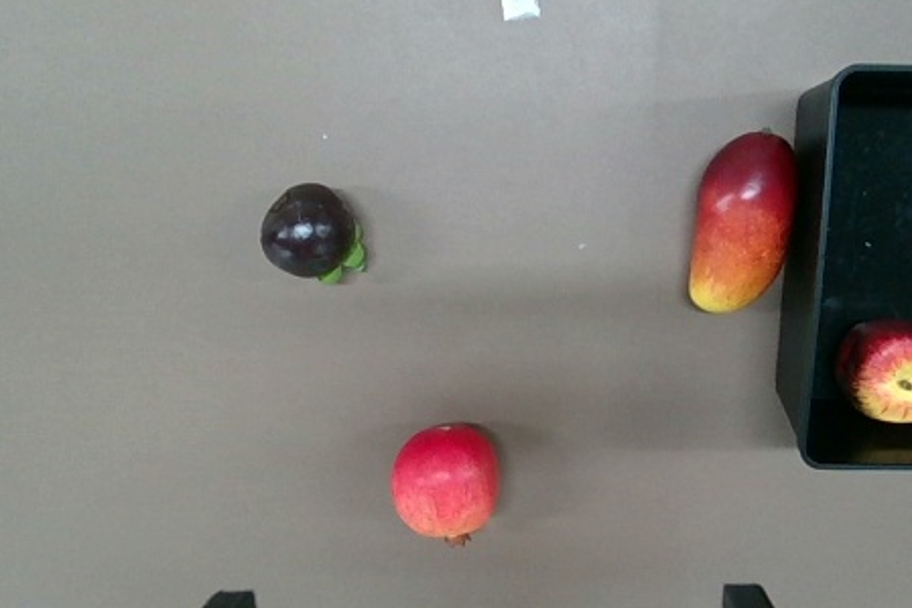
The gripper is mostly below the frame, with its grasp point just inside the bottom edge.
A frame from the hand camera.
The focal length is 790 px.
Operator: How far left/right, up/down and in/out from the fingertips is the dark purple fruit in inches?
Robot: left: 6 inches, up: 3 inches, forward: 14 inches
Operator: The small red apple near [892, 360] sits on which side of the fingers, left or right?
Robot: right
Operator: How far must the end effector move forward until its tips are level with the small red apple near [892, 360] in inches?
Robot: 14 inches
